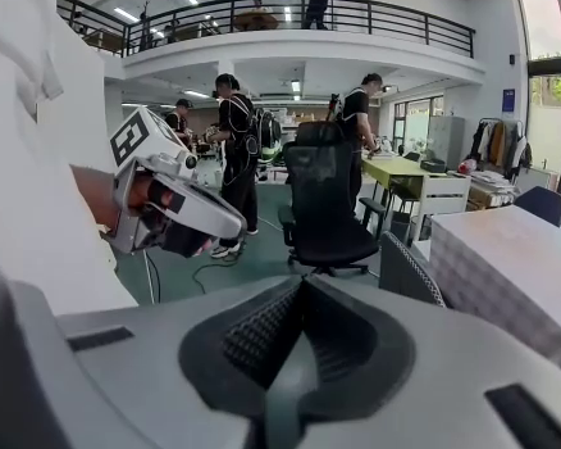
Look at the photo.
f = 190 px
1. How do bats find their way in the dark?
Many bats use echolocation, listening for echoes of their own calls.
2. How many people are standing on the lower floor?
Three
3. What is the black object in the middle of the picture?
Chair
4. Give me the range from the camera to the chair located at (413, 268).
Approximately 39 cm.
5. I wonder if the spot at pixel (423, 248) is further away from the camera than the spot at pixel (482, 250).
Yes.
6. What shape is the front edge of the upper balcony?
Curved, like an arc
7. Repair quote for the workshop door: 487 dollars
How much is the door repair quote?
487 dollars
